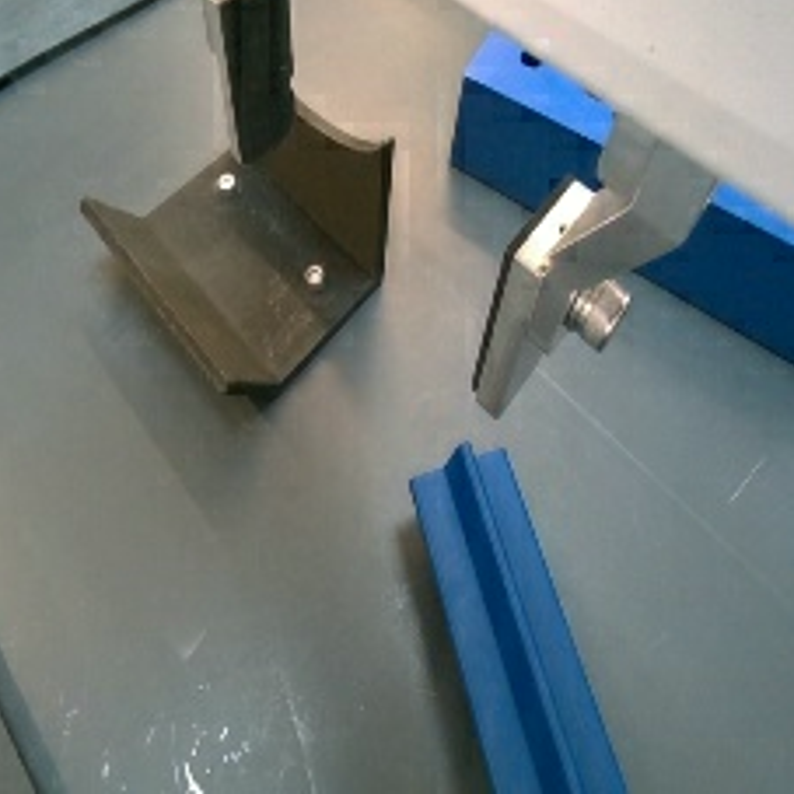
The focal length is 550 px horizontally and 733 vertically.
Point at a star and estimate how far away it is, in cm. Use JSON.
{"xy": [519, 617], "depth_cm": 18.8}
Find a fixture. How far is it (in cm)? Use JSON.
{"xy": [264, 253], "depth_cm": 30.3}
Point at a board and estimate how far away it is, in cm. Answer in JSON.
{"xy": [561, 131], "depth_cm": 28.9}
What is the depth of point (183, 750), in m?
0.205
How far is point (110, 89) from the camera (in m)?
0.376
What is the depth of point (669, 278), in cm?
29.7
